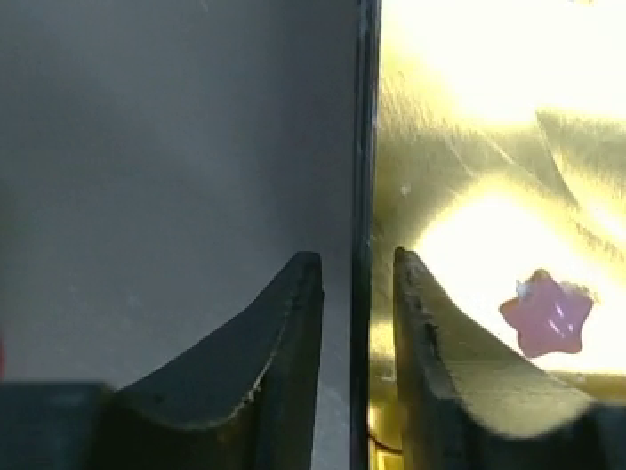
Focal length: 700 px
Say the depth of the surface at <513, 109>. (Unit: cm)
Approximately 16.5 cm.
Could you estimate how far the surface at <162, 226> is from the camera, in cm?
Approximately 18.0 cm.
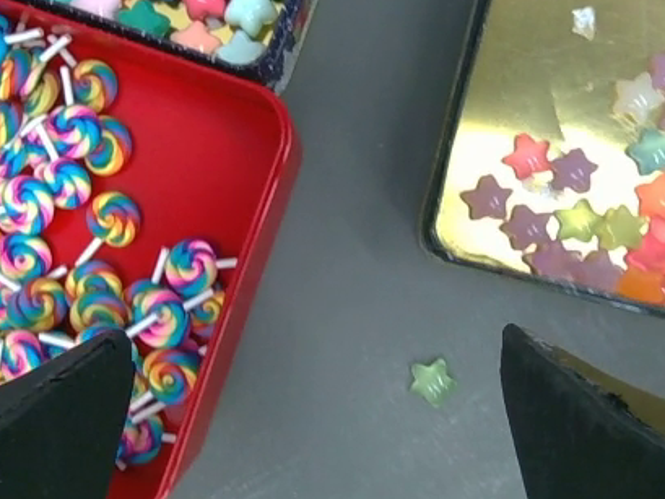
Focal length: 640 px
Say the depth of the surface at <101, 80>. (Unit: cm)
Approximately 29.4 cm.
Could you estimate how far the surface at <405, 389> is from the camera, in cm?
Approximately 30.0 cm.
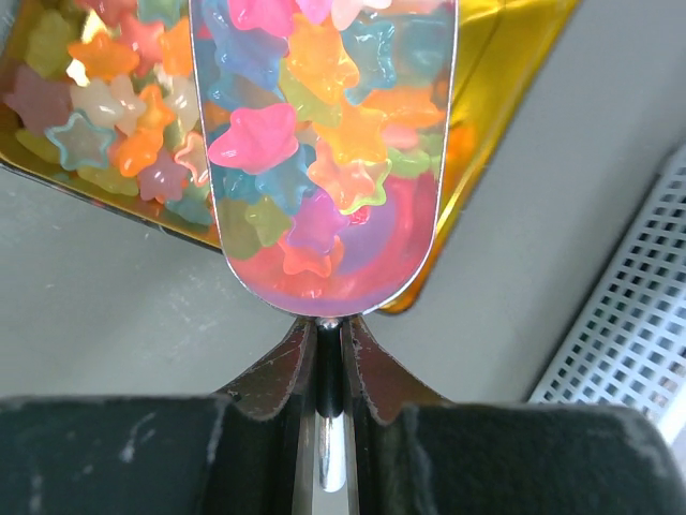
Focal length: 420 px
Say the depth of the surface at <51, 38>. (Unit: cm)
Approximately 14.3 cm.
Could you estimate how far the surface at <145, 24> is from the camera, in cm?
Approximately 15.6 cm.
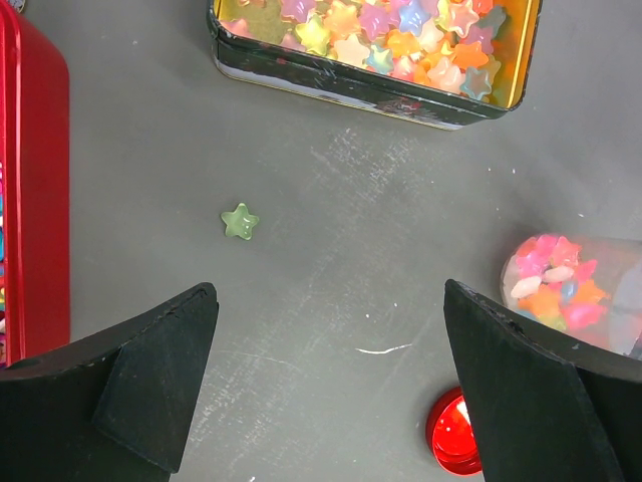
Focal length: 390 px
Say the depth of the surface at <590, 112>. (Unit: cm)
Approximately 29.6 cm.
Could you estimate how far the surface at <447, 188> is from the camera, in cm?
Approximately 27.1 cm.
